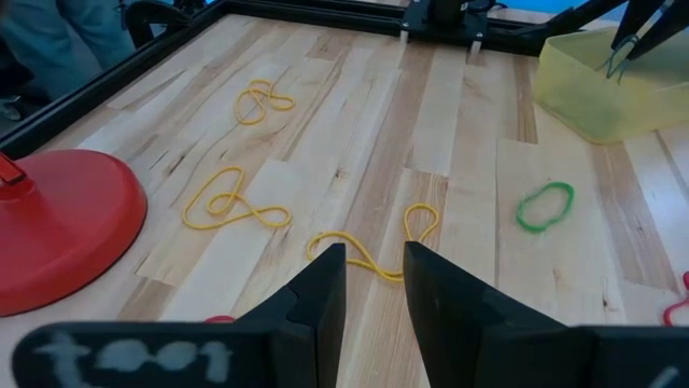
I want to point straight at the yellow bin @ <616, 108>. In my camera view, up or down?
Up
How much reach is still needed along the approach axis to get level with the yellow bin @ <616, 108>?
26.3 centimetres
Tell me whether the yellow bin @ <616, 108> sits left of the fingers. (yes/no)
No
